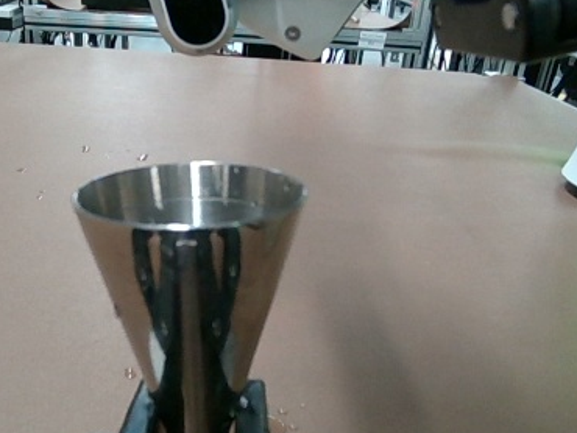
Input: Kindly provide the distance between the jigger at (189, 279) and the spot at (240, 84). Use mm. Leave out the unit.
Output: 928
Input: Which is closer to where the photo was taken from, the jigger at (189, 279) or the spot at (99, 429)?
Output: jigger at (189, 279)
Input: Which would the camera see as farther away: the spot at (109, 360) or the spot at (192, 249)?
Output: spot at (109, 360)
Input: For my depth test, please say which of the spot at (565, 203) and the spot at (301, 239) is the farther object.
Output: spot at (565, 203)
